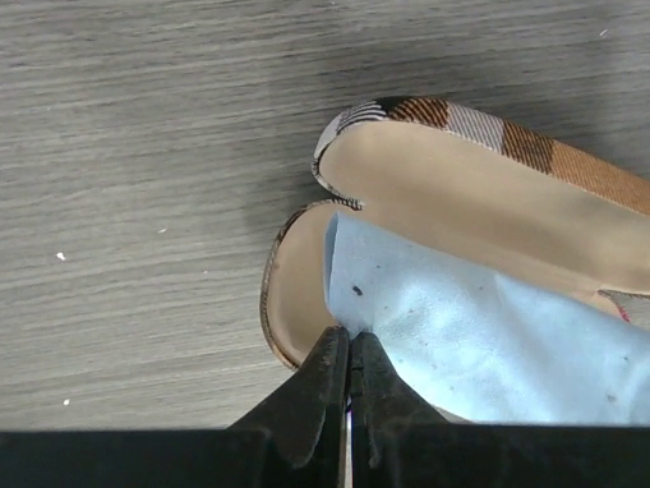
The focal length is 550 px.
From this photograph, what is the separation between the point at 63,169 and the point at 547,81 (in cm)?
16.0

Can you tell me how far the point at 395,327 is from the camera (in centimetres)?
14.9

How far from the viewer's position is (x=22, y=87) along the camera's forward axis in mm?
167

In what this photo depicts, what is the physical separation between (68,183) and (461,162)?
0.410 feet

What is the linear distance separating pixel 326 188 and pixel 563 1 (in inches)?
3.66

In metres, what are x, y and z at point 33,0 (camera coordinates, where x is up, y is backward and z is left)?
(0.066, -0.156, 0.078)

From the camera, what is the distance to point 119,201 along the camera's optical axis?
18.8cm

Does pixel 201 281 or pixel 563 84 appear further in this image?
pixel 201 281

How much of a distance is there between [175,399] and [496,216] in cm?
15.4

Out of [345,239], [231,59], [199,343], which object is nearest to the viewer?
[345,239]

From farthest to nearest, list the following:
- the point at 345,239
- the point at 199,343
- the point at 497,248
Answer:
the point at 199,343 > the point at 497,248 > the point at 345,239

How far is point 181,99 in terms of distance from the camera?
173 millimetres

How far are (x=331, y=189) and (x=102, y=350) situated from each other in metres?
0.115

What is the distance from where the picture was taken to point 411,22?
16.8 cm

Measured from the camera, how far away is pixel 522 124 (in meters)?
0.188

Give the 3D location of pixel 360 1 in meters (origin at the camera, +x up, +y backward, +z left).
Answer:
(0.070, -0.163, -0.011)

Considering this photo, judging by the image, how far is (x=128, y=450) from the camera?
3.3 cm

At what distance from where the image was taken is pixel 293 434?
75 mm

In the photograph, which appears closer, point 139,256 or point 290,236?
point 290,236

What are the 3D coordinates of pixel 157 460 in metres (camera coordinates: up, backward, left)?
(-0.013, -0.033, 0.010)

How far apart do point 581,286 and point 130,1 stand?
0.598 ft

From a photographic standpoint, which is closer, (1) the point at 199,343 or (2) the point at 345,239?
(2) the point at 345,239

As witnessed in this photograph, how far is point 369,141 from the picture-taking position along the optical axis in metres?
0.153
